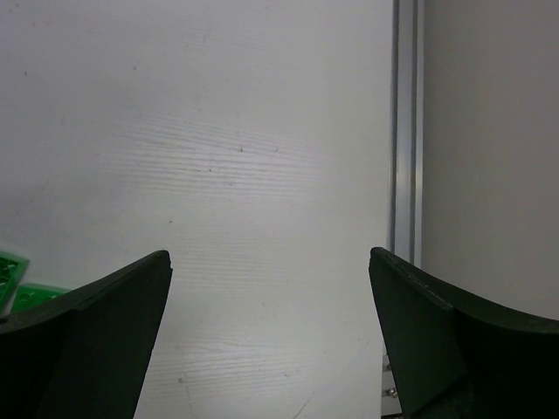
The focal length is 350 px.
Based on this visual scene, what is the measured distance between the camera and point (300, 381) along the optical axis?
0.36m

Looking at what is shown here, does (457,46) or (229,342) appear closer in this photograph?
(229,342)

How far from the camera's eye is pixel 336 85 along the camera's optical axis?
1.283ft

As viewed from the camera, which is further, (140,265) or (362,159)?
(362,159)

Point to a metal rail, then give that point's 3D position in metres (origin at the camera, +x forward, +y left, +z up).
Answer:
[406,131], at (0.429, -0.156, 0.101)

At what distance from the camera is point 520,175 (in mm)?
351

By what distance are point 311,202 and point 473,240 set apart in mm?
196

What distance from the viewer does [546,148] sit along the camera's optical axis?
32.8cm

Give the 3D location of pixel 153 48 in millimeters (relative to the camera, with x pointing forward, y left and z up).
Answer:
(327, 122, 157)

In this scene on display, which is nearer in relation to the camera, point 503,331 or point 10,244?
point 503,331

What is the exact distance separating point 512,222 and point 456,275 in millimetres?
93

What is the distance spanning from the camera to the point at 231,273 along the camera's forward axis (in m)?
0.34

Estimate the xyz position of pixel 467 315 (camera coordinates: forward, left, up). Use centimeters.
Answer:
(7.5, -4.1, -2.3)

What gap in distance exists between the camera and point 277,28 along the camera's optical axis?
0.37 meters

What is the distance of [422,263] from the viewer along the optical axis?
0.44 m

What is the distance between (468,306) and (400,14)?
17.98 inches

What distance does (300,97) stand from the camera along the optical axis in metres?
0.38

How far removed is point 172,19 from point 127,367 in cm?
33.4
